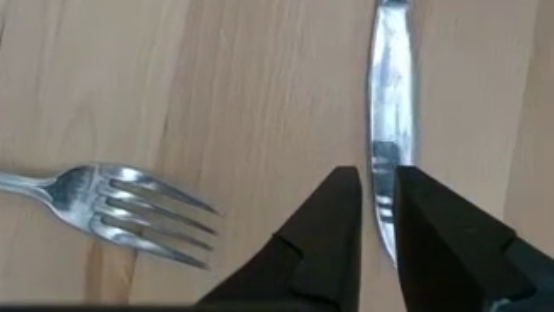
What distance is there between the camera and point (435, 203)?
0.284 feet

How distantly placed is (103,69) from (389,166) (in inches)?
4.66

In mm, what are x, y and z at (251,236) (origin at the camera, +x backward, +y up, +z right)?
(-221, -31, -9)

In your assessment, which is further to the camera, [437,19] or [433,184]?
[437,19]

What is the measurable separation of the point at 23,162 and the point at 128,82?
5.0 centimetres

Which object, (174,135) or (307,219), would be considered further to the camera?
(174,135)

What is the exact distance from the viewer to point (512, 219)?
0.729ft

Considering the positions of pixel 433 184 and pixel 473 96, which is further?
pixel 473 96

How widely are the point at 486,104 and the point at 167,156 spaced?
0.426ft

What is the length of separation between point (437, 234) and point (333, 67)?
14.9 cm

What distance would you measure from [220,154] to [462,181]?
0.322ft

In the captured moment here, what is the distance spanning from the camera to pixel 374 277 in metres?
0.223

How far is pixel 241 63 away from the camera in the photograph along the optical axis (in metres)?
0.218

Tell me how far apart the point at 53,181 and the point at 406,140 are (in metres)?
0.137

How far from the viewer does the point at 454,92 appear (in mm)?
219

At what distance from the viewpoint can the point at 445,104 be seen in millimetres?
219

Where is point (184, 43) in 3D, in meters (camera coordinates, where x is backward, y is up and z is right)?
(-0.217, 0.044, -0.036)

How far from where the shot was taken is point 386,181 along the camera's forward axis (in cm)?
21.9

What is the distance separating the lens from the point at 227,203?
221 mm

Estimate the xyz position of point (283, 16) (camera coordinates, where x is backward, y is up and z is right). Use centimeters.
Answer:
(-21.7, 5.6, 0.3)

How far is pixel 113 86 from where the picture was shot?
0.715 feet
